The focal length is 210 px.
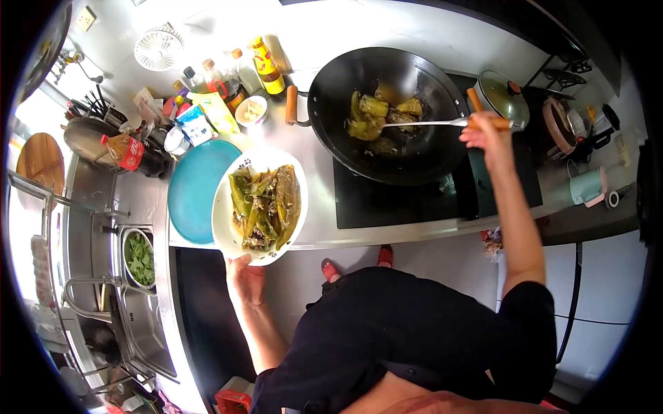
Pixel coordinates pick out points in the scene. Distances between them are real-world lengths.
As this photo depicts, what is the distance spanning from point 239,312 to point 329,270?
990 mm

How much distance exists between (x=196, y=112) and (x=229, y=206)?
0.42 metres

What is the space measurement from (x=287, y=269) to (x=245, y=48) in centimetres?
119.7

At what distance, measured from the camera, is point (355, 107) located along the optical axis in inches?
21.09

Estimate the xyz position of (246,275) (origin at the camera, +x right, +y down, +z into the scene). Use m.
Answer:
(-0.151, 0.148, 0.344)

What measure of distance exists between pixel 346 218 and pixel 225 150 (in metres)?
0.46

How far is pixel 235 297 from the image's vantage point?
306 mm

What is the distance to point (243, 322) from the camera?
0.31 metres

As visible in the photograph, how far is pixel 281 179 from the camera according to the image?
14.45 inches

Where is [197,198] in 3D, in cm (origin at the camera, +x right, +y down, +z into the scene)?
(-42.9, 1.4, 59.2)

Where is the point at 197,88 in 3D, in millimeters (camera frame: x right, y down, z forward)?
(-449, -359, 549)

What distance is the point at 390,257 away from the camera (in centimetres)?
124.3

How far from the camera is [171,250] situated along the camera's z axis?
1.904ft

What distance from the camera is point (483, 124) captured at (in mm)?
276

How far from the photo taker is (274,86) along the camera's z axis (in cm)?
60.6

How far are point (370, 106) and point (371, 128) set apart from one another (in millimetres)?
60

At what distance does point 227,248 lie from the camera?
334 millimetres
